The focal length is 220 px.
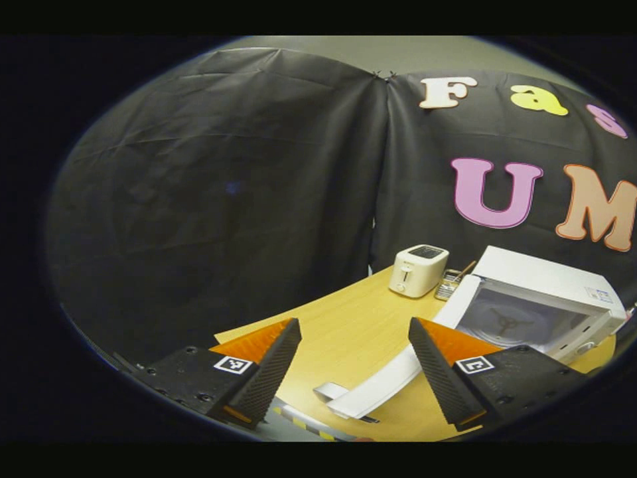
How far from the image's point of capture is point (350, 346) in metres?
0.415

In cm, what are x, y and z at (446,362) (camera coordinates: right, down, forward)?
(5.7, 6.7, 7.0)

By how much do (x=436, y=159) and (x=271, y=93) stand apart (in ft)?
2.135

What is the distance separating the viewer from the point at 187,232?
53.5 centimetres

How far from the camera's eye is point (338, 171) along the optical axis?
0.739 metres

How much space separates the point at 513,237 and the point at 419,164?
476mm

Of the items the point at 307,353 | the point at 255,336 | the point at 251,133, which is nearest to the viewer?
the point at 255,336

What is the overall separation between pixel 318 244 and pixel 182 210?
0.494m

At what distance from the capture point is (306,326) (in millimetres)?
485

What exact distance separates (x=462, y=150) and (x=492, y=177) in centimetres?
15.6

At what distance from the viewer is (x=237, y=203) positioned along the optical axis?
0.598 m

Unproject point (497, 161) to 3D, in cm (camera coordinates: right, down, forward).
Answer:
(55.6, -29.4, 45.5)

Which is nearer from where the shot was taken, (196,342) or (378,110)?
(196,342)

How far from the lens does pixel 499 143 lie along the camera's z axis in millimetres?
430

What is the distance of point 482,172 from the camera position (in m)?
0.510

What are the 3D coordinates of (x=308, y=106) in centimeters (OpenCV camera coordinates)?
(-6.0, -51.4, 60.0)

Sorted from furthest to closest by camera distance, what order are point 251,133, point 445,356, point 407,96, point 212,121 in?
point 407,96, point 251,133, point 212,121, point 445,356

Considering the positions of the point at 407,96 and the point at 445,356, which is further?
the point at 407,96

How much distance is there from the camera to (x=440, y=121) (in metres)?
0.586

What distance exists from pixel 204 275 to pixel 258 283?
0.192 metres

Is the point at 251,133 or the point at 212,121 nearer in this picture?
the point at 212,121

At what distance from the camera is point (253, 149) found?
57.0cm

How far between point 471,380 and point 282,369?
98 mm
